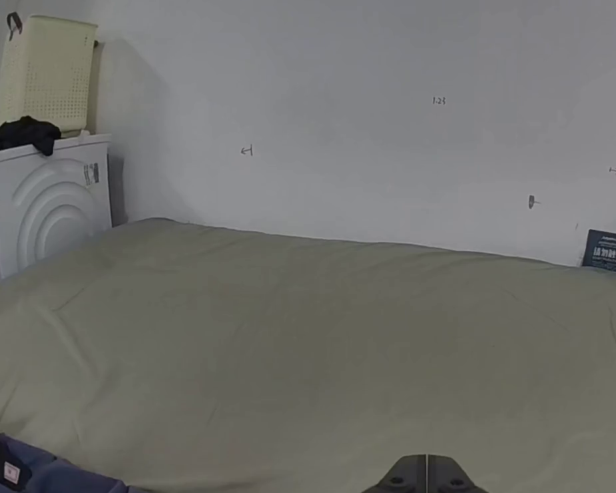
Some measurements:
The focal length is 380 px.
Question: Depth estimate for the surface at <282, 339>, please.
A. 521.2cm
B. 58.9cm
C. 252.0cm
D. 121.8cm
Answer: B. 58.9cm

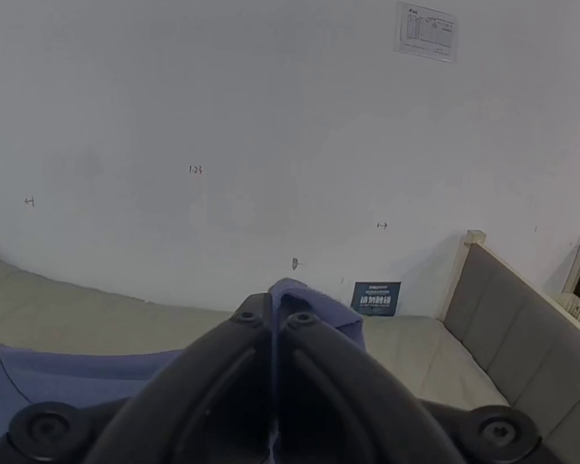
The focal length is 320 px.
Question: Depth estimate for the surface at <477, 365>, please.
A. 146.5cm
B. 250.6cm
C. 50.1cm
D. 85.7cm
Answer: D. 85.7cm

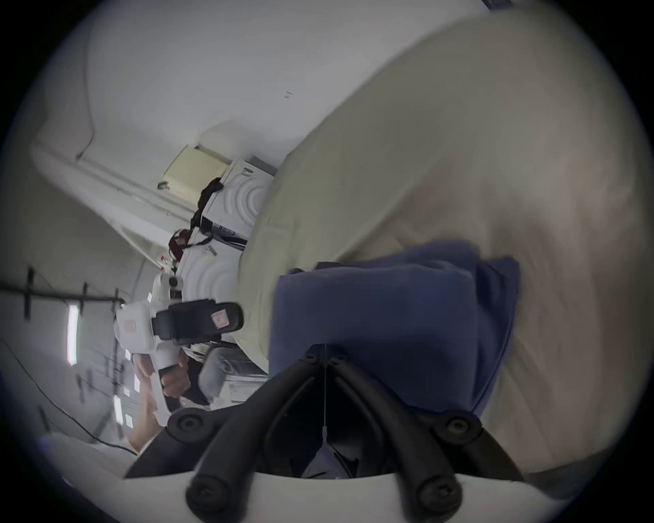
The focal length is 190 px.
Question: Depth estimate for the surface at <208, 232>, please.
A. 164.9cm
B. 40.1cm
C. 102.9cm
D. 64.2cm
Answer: C. 102.9cm

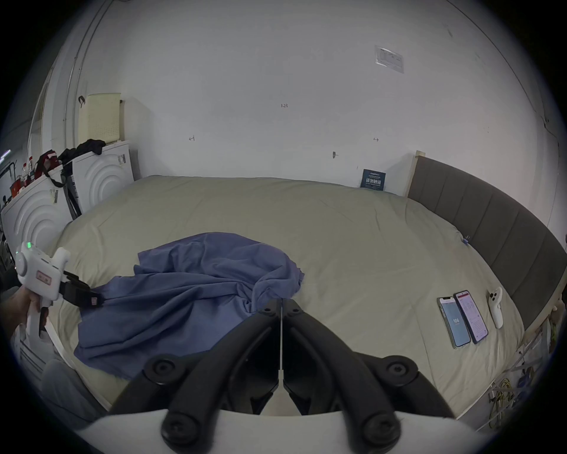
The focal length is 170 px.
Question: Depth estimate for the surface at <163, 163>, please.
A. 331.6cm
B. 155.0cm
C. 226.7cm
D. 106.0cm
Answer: D. 106.0cm

